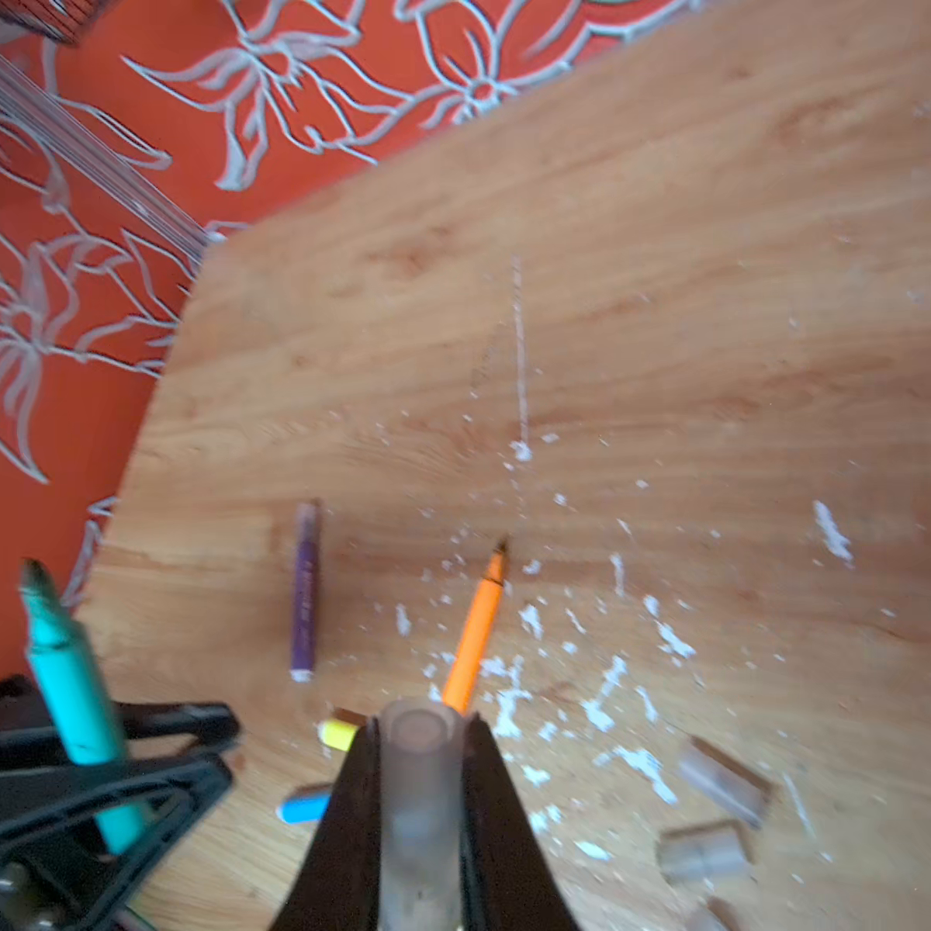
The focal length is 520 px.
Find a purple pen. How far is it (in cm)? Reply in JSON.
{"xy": [308, 518], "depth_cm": 45.3}
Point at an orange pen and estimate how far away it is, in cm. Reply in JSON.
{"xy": [489, 590], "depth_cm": 33.1}
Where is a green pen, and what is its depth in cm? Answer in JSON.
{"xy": [60, 654], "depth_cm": 15.4}
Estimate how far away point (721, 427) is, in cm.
30.0
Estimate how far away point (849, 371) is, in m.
0.275
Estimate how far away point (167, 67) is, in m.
0.598
